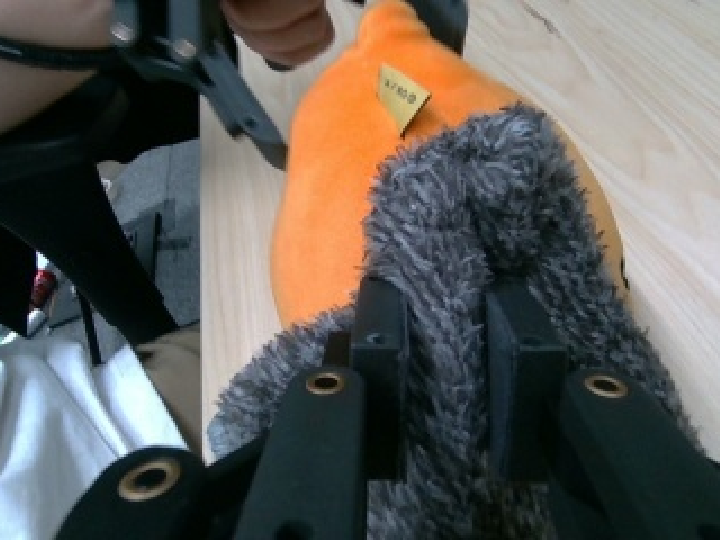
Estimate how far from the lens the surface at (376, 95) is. About 0.127 meters
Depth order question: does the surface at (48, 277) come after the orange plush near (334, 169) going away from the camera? Yes
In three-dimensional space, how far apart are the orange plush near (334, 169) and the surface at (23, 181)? About 0.354 meters
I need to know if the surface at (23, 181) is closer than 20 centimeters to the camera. No
